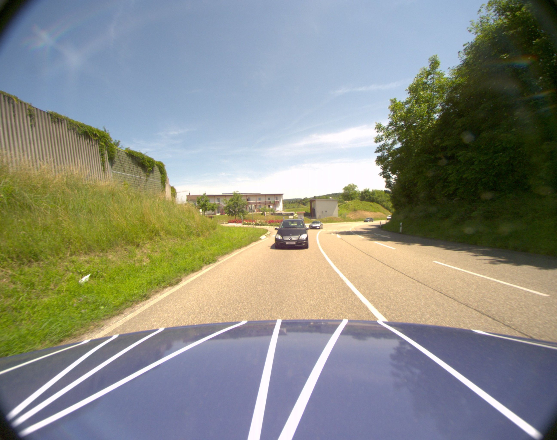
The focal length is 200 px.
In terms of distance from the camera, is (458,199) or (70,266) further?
(458,199)

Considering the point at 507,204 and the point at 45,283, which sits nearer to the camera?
the point at 45,283

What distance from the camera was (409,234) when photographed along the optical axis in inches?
785

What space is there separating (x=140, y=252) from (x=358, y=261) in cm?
848

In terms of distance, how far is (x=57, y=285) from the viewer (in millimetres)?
4084

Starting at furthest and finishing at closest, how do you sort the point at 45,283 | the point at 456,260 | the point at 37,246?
1. the point at 456,260
2. the point at 37,246
3. the point at 45,283

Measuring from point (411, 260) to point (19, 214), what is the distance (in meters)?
13.1

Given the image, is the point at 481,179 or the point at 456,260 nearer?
the point at 456,260

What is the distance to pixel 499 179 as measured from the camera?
39.6 feet

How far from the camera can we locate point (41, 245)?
14.8ft

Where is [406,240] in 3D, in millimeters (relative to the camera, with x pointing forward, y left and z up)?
(16916, -10950, -1621)

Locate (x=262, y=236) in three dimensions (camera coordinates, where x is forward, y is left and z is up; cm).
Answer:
(1685, 145, -125)

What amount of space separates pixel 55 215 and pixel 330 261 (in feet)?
30.4

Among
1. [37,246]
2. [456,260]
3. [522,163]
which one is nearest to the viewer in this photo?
[37,246]

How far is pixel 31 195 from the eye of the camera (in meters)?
5.67

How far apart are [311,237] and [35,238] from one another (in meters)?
17.9

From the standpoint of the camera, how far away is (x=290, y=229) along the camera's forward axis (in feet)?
44.0

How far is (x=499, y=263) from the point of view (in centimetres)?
806

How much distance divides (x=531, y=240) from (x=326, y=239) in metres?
11.7

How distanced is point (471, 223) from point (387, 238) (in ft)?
21.0

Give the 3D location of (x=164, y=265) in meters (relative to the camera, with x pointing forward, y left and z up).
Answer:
(6.77, 4.00, -1.51)

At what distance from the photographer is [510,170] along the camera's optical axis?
1133cm

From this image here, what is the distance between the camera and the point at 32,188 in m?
5.99
